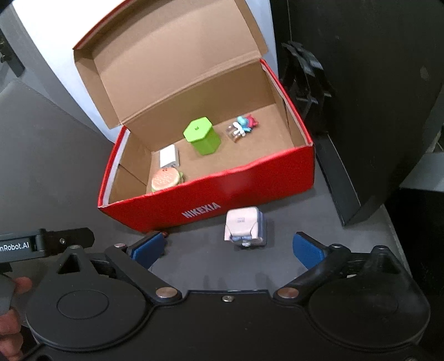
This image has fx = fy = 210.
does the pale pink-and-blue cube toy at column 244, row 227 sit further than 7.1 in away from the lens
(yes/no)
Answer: yes
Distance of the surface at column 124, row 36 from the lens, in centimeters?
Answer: It's 27.9 cm away.
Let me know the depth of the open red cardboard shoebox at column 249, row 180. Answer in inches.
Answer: It's roughly 8.9 in from the lens.
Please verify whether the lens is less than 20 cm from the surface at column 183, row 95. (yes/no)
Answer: no
